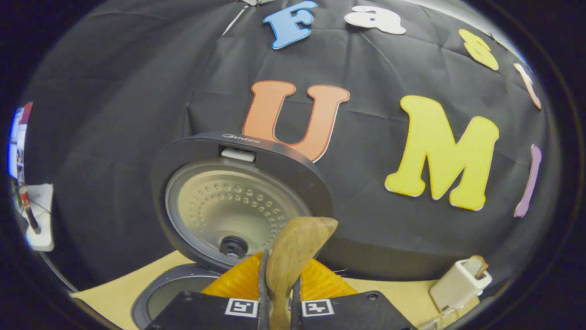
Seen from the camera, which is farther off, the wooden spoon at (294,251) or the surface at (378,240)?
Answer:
the surface at (378,240)
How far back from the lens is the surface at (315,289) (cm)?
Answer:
8.0cm
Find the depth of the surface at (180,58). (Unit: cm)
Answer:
51.5cm
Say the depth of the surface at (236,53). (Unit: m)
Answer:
0.643m
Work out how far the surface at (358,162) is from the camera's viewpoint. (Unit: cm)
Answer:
49.3cm
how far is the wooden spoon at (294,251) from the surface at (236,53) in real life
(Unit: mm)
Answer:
837mm
